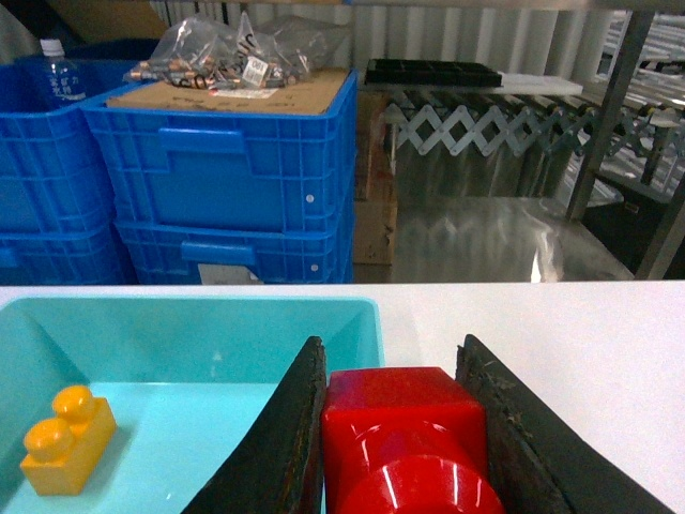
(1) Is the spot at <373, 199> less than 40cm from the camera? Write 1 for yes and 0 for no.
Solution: 0
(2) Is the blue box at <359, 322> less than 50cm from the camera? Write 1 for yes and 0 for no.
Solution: 1
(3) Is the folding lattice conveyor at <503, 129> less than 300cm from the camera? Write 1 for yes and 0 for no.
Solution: 1
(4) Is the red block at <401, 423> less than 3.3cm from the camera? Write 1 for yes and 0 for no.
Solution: 0
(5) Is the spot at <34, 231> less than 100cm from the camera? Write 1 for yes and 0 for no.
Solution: 1
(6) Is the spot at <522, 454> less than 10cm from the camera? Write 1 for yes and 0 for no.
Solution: 1
